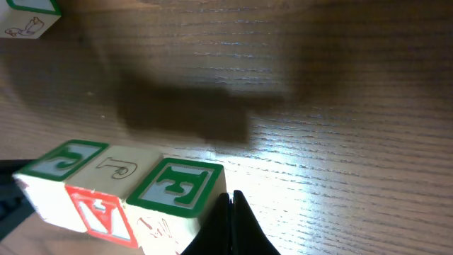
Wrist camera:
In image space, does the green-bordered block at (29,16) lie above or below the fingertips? Above.
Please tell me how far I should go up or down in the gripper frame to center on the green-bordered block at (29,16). 7.4 centimetres up.
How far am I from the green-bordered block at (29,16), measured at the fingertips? ~15.5 centimetres.
